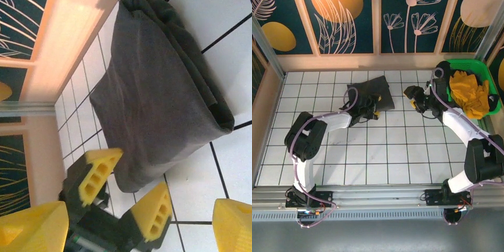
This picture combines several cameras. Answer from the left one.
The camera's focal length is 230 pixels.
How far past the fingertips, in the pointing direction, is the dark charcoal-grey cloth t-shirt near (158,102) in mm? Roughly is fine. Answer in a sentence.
It's 197 millimetres.
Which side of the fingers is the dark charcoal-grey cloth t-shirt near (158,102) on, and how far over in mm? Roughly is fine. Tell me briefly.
Should be 26 millimetres right.
